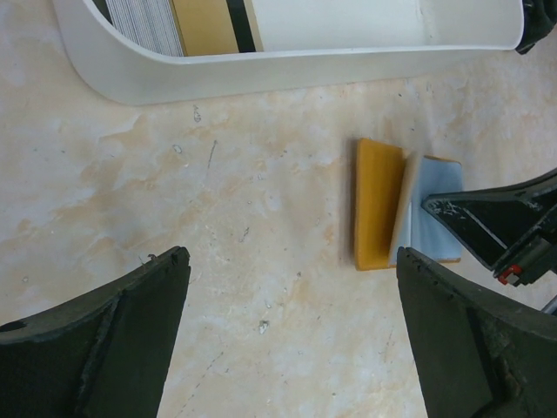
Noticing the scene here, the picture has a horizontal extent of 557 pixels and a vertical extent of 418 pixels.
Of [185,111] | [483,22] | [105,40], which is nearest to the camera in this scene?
[105,40]

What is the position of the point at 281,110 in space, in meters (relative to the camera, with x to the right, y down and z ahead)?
(0.002, -0.070, 0.268)

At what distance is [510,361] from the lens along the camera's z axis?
7.0 cm

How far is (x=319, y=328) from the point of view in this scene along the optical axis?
0.283m

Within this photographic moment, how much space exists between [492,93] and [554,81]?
0.187 m

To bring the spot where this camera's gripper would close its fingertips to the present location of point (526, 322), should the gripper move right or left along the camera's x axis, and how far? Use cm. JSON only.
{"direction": "right", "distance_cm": 4.6}

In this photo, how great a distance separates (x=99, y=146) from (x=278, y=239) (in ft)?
0.411

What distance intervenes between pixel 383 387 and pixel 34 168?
0.303m

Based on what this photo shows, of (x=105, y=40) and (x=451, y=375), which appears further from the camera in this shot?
(x=105, y=40)

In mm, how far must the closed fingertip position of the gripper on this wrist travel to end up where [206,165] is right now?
111

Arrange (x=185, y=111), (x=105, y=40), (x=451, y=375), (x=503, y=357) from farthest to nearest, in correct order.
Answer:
(x=185, y=111) > (x=105, y=40) > (x=451, y=375) > (x=503, y=357)

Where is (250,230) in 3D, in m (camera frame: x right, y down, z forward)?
(-0.019, 0.014, 0.253)

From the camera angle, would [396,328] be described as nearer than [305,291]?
No

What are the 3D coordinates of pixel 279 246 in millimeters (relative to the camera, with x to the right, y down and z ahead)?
(1, 27, 265)

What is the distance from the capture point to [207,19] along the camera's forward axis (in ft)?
0.765

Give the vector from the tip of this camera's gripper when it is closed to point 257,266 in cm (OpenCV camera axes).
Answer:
(-2.0, 1.9, 10.6)

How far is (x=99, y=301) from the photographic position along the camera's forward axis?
0.304ft

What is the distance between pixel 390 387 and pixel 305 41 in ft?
0.971

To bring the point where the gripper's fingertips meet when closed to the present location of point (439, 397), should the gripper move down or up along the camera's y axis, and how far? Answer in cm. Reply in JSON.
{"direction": "down", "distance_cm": 3.4}

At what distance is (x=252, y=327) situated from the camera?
252mm

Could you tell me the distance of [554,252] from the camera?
0.258 metres

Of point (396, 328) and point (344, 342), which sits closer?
point (344, 342)

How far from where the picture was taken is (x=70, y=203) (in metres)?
0.196

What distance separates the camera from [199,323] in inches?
9.14

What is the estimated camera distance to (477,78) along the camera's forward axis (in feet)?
1.351

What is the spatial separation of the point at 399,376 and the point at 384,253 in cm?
11.7
